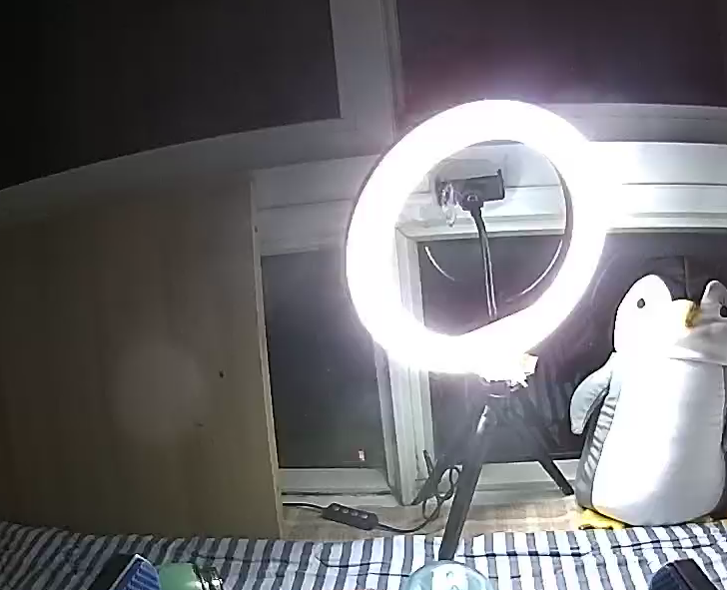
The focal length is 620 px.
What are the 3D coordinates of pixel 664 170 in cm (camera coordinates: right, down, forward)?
(32.5, -14.6, 61.0)

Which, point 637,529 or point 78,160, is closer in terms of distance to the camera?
point 637,529

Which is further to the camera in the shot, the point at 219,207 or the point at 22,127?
the point at 22,127

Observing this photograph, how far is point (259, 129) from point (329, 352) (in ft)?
0.96

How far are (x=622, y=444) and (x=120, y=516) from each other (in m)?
0.61

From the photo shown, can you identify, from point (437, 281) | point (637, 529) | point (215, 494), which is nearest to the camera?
point (637, 529)

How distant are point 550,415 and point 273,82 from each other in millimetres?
527

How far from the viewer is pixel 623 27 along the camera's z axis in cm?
64.2

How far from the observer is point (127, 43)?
2.339 feet

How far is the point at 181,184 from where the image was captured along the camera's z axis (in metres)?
0.71

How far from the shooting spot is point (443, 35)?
681mm

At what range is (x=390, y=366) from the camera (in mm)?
717

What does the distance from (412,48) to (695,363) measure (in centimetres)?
47.7

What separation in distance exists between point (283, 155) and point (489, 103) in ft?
0.91

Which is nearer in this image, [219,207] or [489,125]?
[489,125]

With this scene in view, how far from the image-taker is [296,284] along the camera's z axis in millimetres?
769

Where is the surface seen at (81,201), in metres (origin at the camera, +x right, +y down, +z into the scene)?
(-0.368, -0.132, 0.743)

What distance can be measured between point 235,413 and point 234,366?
0.174 ft

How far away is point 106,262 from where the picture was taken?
0.71 m

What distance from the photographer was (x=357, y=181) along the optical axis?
2.195 ft

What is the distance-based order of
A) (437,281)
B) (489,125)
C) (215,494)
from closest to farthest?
(489,125) → (215,494) → (437,281)

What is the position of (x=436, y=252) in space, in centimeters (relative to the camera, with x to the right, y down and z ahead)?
(8.6, -5.2, 72.8)

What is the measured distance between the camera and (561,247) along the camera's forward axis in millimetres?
606
